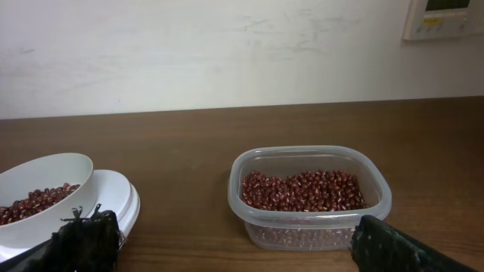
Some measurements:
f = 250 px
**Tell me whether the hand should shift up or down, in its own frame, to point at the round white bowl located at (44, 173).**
down

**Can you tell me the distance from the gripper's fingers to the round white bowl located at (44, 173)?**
33.4 cm

